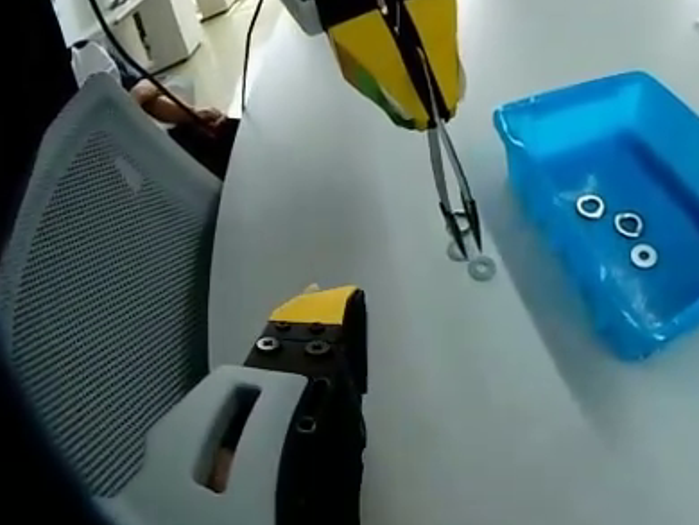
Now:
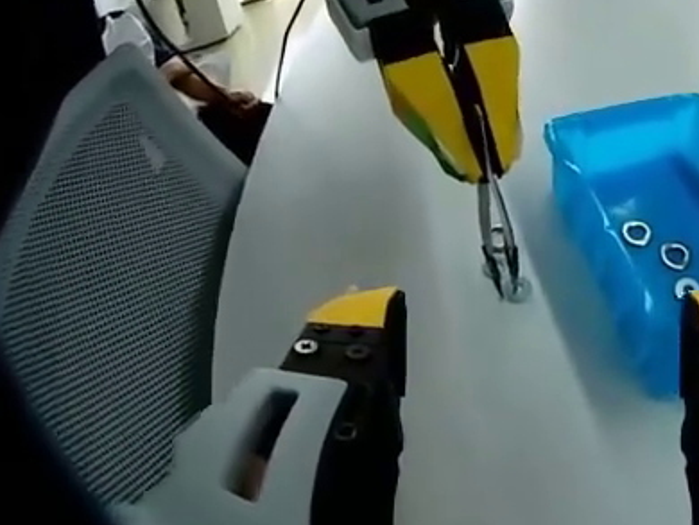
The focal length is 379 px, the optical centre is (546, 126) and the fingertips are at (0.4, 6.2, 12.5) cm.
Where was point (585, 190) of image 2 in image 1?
[537, 171]
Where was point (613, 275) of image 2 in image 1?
[570, 247]
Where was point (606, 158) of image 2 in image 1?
[556, 140]
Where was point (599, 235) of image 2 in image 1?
[554, 211]
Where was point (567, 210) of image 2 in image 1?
[522, 191]
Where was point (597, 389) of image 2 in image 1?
[564, 359]
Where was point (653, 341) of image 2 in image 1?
[608, 305]
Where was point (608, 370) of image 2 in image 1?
[572, 338]
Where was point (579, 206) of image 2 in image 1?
[534, 187]
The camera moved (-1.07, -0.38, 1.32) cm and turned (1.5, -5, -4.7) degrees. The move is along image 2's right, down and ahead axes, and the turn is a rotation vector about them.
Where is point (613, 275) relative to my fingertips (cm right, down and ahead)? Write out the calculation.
Match in image 1: (570, 247)
Lens distortion: too large to triangulate
Estimated depth ≈ 16.9 cm
Right of the camera ≈ 3.2 cm
Down from the camera ≈ 7.1 cm
From the fingertips = (right, down, depth) − fingertips = (3.2, 7.1, 16.9) − (0.4, 6.2, 12.5) = (2.8, 0.9, 4.4) cm
Between the fingers? no
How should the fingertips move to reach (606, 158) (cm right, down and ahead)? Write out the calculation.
Match in image 1: (556, 140)
Lens distortion: small
Without the rotation = (556, 140) rotated by (-1.5, 5, 4.7) degrees = (588, 152)
Disparity in x = 588 − 606 = -18 px
Pixels from centre = 588 − 546 = 42 px
Depth = (focal length × move right − pixels from centre × move ahead) / disparity = (379 × (-1.07) − 42 × 1.32) / (-18) = (-405.53 − 55.44) / (-18) = -460.97 / (-18) = 25.6 cm
Right of the camera = (x − centre x) × depth / focal length = (606 − 546) × 25.6 / 379 = 4.1 cm
Down from the camera = (y − centre y) × depth / focal length = (158 − 126) × 25.6 / 379 = 2.2 cm
From the fingertips = (right, down, depth) − fingertips = (4.1, 2.2, 25.6) − (0.4, 6.2, 12.5) = (3.7, -4.0, 13.1) cm
Between the fingers? no
